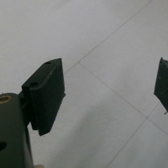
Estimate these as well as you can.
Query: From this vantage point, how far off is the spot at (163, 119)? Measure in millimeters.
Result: Its depth is about 131 mm.
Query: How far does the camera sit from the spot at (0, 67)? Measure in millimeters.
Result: Close to 185 mm.
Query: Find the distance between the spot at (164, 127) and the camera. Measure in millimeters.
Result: Maybe 128 mm.
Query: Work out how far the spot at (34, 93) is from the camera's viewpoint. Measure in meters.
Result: The depth is 0.079 m.
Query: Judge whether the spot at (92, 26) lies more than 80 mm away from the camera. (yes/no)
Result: Yes.
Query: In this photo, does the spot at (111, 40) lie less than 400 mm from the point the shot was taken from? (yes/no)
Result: Yes.
